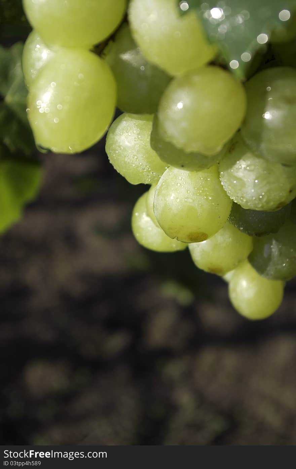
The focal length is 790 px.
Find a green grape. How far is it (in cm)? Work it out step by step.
Position in the image: (72, 102)
Edges: (54, 152), (87, 51)
Span in pixels = √((87 - 54)² + (152 - 51)²) = 106 px
Real span ≈ 1.9 cm
Distance = focal length · real span / span in pixels = 790 · 1.9 / 106 = 14.2 cm
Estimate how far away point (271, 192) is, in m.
0.16
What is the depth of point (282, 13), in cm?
12.5
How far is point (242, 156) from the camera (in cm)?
15.5
